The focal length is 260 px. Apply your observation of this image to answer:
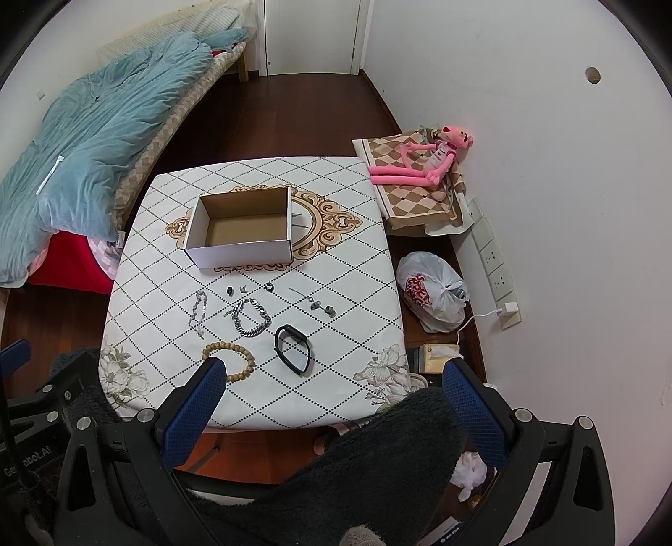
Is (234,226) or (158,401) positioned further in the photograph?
(234,226)

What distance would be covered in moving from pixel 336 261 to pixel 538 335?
57.0cm

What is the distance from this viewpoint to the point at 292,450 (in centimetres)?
70.1

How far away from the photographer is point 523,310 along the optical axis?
581 millimetres

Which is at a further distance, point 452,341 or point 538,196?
point 452,341

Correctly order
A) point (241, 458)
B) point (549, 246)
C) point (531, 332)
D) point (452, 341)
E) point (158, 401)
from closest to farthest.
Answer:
1. point (158, 401)
2. point (549, 246)
3. point (531, 332)
4. point (241, 458)
5. point (452, 341)

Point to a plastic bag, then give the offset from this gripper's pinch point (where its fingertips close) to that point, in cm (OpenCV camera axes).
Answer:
(433, 291), offset (30.1, -1.8, 62.3)

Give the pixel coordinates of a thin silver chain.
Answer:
(198,313)

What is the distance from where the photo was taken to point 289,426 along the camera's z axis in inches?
13.56

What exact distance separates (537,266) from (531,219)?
0.416 feet

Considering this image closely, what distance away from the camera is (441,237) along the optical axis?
98.8cm

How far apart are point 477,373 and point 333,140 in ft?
4.560

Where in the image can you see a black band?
(293, 349)

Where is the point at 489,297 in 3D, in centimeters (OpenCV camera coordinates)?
(50.9, 3.8, 73.9)

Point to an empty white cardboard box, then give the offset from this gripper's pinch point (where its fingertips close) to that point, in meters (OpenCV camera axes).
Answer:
(242, 230), offset (-0.179, -0.143, 0.343)

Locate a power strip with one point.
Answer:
(495,269)

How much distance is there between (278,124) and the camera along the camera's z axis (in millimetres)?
1391

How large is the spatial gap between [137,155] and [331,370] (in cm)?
83.0

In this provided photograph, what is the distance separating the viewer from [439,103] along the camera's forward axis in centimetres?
83.8

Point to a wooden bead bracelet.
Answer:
[235, 355]

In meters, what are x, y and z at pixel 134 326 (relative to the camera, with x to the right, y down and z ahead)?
(-0.372, 0.077, 0.374)

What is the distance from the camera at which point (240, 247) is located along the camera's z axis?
389mm

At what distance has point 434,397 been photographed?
1.092 feet
